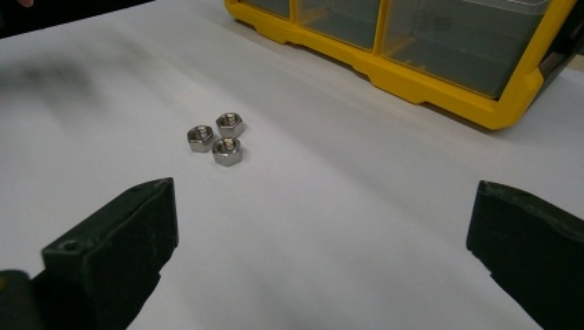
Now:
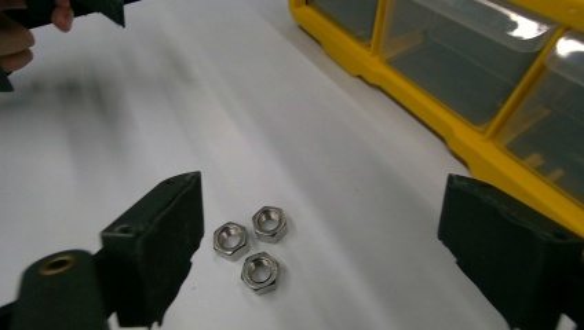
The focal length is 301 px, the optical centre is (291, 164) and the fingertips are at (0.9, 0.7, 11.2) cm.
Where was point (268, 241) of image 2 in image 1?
[230, 135]
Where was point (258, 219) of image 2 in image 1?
[220, 120]
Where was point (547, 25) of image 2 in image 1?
out of view
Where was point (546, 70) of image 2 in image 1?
[389, 1]
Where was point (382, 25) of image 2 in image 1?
[294, 1]
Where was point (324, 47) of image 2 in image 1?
[257, 29]
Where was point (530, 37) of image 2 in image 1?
out of view
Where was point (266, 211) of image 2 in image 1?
[226, 114]
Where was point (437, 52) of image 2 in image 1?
[338, 18]
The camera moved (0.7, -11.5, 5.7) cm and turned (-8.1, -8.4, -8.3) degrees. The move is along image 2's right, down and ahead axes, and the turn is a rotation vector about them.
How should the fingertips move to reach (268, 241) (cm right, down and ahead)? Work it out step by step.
In image 1: (230, 135)
Lens distortion: small
Corrected for the turn = (230, 135) rotated by (8.1, 8.4, 8.3) degrees = (282, 87)
Shift in y = 87 − 241 = -154 px
Pixels from centre = 87 − 164 = -77 px
Depth = (focal length × move down − pixels from centre × move ahead) ÷ shift = (301 × (-11.5) − (-77) × 5.7) ÷ (-154) = (-3461.5 − (-438.9)) ÷ (-154) = -3022.6 ÷ (-154) = 19.6 cm
Right of the camera = (x − centre x) × depth ÷ focal length = (268 − 291) × 19.6 ÷ 301 = -1.5 cm
Down from the camera = (y − centre y) × depth ÷ focal length = (241 − 164) × 19.6 ÷ 301 = 5.0 cm
From the fingertips = (right, down, depth) − fingertips = (-1.5, 5.0, 19.6) − (0.9, 0.7, 11.2) = (-2.4, 4.3, 8.4) cm
If I closed now, would that point be between the fingertips? no
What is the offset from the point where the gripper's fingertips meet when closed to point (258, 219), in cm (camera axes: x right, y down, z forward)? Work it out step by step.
In image 1: (220, 120)
Lens distortion: small
Corrected for the turn = (220, 120) rotated by (8.1, 8.4, 8.3) degrees = (274, 70)
Shift in y = 70 − 219 = -149 px
Pixels from centre = 70 − 164 = -94 px
Depth = (focal length × move down − pixels from centre × move ahead) ÷ shift = (301 × (-11.5) − (-94) × 5.7) ÷ (-149) = (-3461.5 − (-535.8)) ÷ (-149) = -2925.7 ÷ (-149) = 19.6 cm
Right of the camera = (x − centre x) × depth ÷ focal length = (258 − 291) × 19.6 ÷ 301 = -2.1 cm
Down from the camera = (y − centre y) × depth ÷ focal length = (219 − 164) × 19.6 ÷ 301 = 3.6 cm
From the fingertips = (right, down, depth) − fingertips = (-2.1, 3.6, 19.6) − (0.9, 0.7, 11.2) = (-3.0, 2.9, 8.4) cm
If I closed now, would that point be between the fingertips? no
